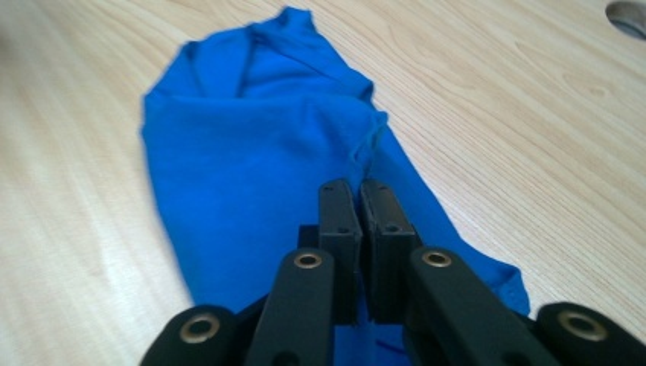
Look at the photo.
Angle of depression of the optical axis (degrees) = 62
